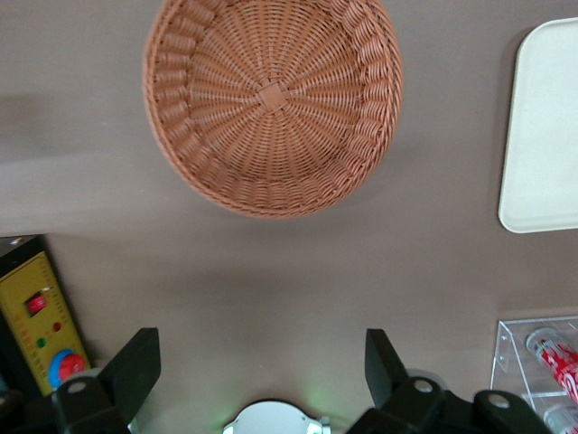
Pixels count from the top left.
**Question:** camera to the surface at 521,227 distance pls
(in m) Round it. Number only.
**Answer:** 0.50

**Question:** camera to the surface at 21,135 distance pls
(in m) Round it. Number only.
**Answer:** 0.48

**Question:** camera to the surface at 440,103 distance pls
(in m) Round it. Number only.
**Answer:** 0.44

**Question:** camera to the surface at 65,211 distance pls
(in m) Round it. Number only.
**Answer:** 0.52

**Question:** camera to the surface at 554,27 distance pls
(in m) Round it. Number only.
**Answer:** 0.41

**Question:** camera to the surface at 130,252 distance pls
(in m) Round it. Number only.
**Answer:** 0.54

